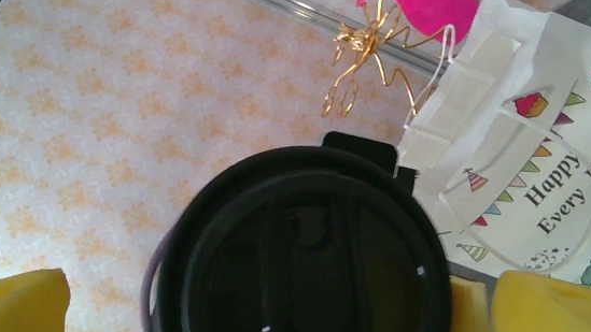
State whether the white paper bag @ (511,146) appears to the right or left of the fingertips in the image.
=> right
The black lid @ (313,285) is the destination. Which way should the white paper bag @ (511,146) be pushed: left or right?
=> left
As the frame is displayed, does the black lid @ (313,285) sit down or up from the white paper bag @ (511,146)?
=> down
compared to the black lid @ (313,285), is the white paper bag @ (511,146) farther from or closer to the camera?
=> farther
